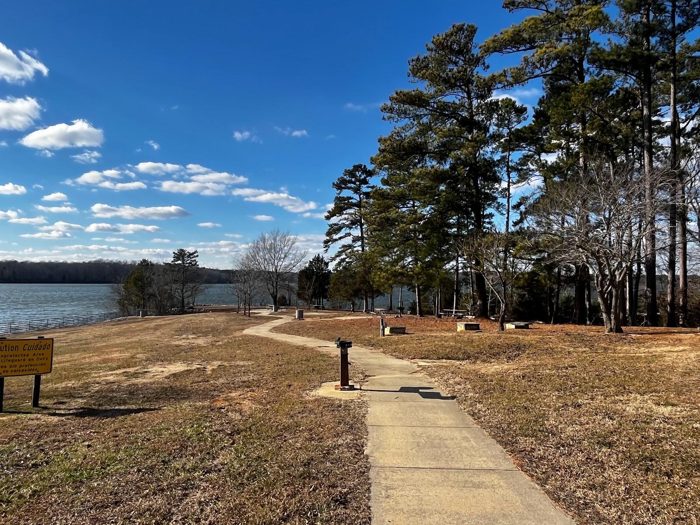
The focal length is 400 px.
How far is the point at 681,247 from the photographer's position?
1688 centimetres

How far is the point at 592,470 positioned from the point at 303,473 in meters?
2.95

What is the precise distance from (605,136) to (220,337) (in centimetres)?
1907

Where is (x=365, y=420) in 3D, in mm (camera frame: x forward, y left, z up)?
(5703, -216, -2266)

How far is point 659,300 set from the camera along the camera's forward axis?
22.2m

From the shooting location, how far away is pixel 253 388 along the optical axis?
26.1 ft

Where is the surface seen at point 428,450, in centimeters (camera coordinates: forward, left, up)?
(462, -91, -219)

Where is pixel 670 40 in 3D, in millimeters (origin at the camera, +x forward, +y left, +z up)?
(16578, -13326, 9245)

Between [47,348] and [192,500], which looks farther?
[47,348]

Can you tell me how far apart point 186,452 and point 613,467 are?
4.62 meters

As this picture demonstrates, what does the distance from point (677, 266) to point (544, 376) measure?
17.6 m

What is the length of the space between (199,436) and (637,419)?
18.8 ft

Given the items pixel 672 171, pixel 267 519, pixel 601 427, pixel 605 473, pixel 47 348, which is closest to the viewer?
pixel 267 519

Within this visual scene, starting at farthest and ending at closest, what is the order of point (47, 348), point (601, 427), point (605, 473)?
point (47, 348)
point (601, 427)
point (605, 473)

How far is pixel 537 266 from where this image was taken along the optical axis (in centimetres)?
2009

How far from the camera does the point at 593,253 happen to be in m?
11.9

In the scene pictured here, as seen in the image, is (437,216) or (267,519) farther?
(437,216)

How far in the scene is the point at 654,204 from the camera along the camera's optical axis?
463 inches

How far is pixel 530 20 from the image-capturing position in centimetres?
1630

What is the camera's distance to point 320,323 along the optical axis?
23.2 metres

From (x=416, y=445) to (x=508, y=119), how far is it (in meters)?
19.1

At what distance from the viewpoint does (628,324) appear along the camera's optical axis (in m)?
20.5
